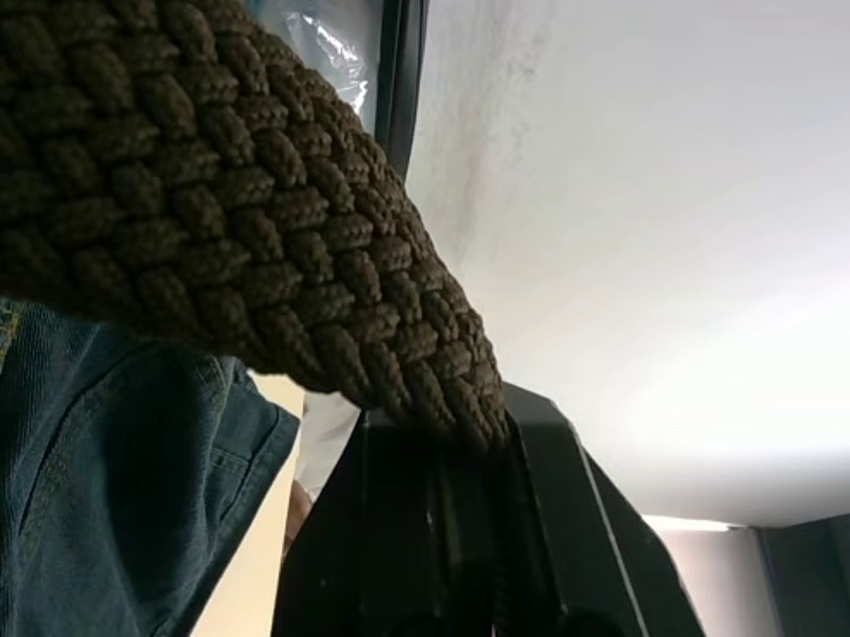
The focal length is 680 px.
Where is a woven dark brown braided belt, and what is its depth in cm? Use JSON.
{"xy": [107, 150], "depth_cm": 6.1}
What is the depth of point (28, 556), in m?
0.213
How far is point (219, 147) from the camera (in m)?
0.064
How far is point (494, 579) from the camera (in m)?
0.063
